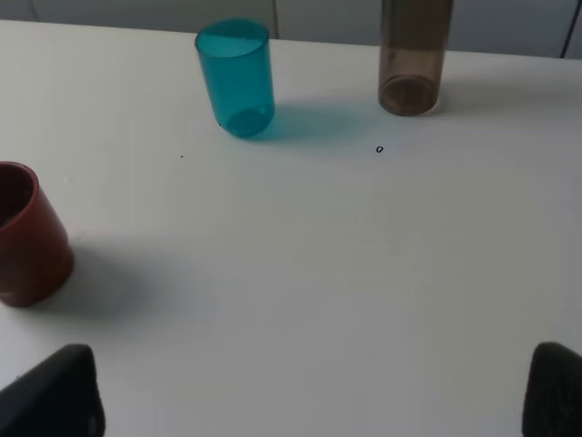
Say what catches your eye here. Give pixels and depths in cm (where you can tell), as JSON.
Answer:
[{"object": "teal cup", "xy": [235, 76], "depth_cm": 50.1}, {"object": "red cup", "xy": [25, 234]}]

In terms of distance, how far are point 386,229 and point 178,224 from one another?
0.185 meters

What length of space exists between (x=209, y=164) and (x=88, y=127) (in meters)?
0.150

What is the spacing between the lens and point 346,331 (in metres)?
0.415

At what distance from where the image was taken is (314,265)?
459mm

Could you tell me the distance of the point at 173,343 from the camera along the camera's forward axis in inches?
16.63

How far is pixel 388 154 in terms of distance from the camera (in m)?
0.537

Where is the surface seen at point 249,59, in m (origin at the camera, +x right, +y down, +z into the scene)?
(-0.038, -0.142, 0.491)

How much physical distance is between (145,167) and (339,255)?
0.720 feet

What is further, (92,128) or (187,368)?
(92,128)

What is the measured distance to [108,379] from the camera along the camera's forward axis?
0.410 meters

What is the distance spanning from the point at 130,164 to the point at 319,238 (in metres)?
0.213

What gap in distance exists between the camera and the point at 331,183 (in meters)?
0.519

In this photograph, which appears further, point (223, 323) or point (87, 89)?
point (87, 89)

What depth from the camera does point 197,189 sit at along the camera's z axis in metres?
0.527

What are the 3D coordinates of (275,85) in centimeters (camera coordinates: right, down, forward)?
(-1.9, -14.9, 61.6)

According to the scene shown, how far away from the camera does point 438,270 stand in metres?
0.447

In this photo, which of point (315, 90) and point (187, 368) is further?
point (315, 90)
